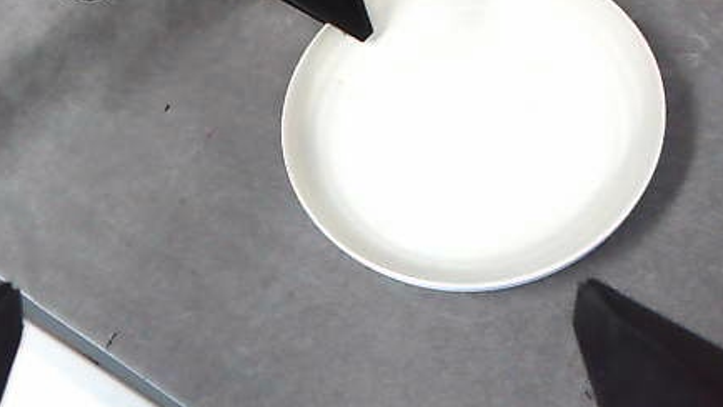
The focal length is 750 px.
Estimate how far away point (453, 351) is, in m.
0.389
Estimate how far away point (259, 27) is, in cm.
52.4
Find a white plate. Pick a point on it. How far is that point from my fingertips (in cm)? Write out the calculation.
Where the fingertips would meet: pixel (304, 305), depth ~ 12.3 cm
White plate: pixel (468, 147), depth ~ 43.1 cm
Forward = object depth - fingertip depth = 43.1 - 12.3 = 30.8 cm
Right of the fingertips ~ 9.7 cm
Down from the fingertips ~ -1.6 cm
Straight-line distance = sqrt(forward**2 + right**2 + down**2) = sqrt(30.8**2 + 9.7**2 + (-1.6)**2) = 32.3 cm
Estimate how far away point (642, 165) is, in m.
0.380
